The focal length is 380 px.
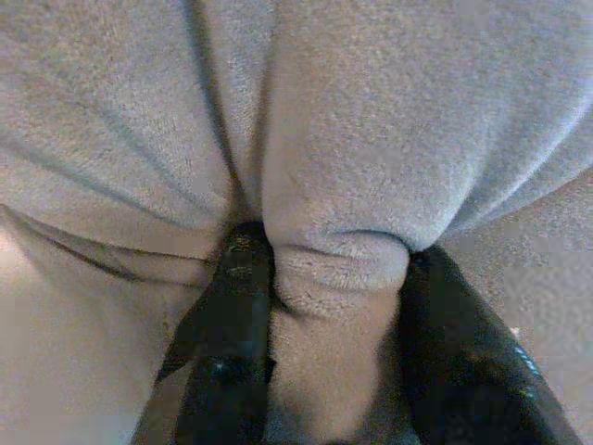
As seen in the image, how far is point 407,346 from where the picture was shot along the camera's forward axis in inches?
2.89

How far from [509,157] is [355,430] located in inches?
2.19

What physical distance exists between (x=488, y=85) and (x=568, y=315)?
0.06m

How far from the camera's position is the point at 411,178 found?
0.203 feet

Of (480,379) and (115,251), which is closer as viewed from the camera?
(480,379)

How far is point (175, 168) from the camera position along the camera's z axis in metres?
0.07

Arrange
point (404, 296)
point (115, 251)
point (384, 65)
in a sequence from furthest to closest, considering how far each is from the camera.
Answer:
point (115, 251) > point (404, 296) > point (384, 65)

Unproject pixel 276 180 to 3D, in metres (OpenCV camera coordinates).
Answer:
(-0.004, -0.008, 0.067)

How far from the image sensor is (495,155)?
0.06m

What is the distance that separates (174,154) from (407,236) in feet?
0.15

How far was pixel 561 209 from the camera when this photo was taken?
83mm

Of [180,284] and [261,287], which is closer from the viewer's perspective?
[261,287]

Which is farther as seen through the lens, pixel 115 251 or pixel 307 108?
pixel 115 251

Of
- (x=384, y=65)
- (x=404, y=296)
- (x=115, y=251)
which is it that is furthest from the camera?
(x=115, y=251)

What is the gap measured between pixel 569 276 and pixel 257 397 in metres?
0.07

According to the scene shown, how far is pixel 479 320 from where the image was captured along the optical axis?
6.4cm

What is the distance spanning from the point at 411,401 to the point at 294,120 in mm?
56

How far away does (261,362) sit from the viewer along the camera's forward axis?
6.3cm

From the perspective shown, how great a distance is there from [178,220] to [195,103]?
2.8 cm

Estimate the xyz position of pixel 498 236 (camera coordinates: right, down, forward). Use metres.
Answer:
(0.047, 0.003, 0.088)

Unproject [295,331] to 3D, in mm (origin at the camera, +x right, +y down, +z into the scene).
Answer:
(-1, 21, 72)

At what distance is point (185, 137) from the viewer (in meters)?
0.07

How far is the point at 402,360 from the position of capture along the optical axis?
75 mm
